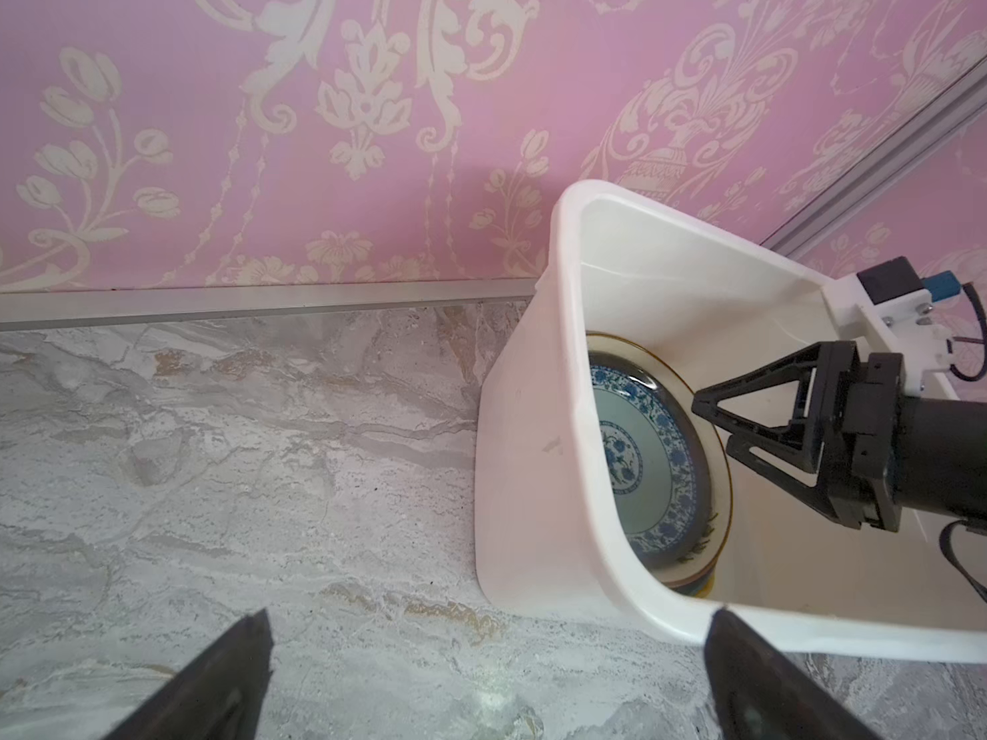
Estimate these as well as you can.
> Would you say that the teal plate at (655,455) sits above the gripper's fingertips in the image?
Yes.
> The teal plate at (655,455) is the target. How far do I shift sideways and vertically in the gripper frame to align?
Move the gripper 131 mm to the right and 120 mm down.
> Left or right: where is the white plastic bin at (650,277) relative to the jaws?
Right.
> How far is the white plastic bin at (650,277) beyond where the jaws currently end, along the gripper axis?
254 mm in the pointing direction.
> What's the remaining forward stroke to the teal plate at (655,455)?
About 228 mm along the axis.
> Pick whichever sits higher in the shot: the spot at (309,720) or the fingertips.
The fingertips are higher in the shot.
